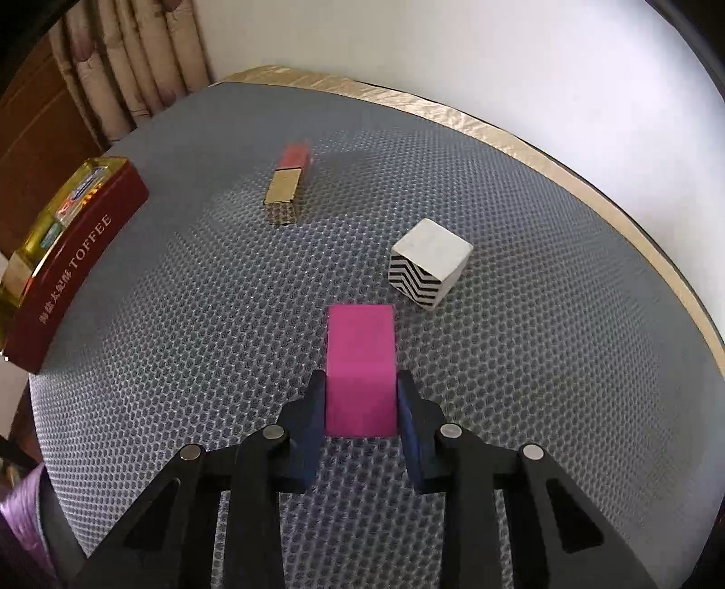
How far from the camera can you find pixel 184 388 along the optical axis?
4.78 inches

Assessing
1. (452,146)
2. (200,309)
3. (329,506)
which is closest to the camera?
(329,506)

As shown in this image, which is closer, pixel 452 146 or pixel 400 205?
pixel 400 205

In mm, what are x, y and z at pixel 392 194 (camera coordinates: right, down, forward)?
(20, -76, 178)

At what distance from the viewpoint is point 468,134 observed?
225mm

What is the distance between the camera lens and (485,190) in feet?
0.596

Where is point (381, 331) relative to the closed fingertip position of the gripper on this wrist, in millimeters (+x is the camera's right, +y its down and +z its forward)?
(7, -26, -12)

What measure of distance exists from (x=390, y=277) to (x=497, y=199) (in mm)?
113

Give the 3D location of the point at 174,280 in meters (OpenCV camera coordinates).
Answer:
(-0.119, -0.017, 0.148)

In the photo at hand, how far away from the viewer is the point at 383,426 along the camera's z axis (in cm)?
10.4

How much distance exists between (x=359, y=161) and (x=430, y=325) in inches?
5.41

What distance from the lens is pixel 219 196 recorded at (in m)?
0.181

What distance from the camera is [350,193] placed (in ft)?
0.583

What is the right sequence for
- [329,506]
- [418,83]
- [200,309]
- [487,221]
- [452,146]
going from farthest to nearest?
[418,83], [452,146], [487,221], [200,309], [329,506]

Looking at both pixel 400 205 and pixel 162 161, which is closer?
pixel 400 205

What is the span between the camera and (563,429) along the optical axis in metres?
0.105

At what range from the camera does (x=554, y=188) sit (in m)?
0.189

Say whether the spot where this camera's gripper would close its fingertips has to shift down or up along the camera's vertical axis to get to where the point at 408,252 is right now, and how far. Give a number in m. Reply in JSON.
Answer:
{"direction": "up", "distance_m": 0.062}

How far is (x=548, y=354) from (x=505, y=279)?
5.0 centimetres

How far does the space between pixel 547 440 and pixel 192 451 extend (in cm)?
14.9

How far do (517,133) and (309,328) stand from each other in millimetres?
340

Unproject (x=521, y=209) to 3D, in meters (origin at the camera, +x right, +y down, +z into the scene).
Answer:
(0.118, -0.072, 0.173)

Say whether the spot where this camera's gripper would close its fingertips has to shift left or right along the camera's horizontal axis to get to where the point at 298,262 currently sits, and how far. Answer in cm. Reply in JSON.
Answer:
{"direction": "left", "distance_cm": 3.7}

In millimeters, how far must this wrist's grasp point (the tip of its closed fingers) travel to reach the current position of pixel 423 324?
41

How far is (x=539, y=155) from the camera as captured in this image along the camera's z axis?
21.4cm

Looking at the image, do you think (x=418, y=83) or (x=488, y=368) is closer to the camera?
(x=488, y=368)

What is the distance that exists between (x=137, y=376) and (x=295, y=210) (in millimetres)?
143
